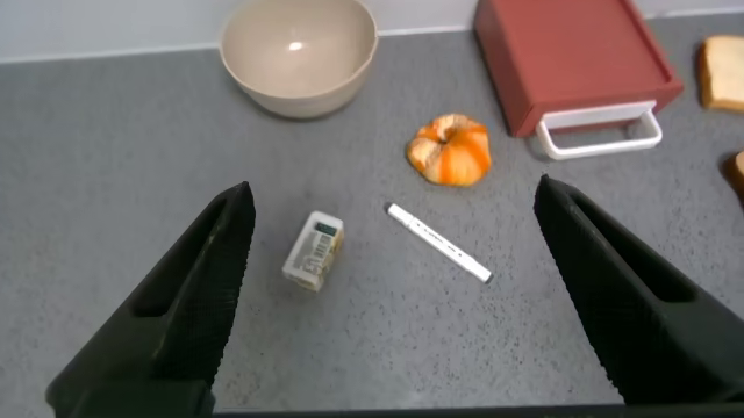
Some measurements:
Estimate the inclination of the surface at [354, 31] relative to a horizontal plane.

63°

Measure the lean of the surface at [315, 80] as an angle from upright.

80°

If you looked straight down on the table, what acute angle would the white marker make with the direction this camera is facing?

54°

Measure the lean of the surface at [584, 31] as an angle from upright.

89°

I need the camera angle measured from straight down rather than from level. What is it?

23°

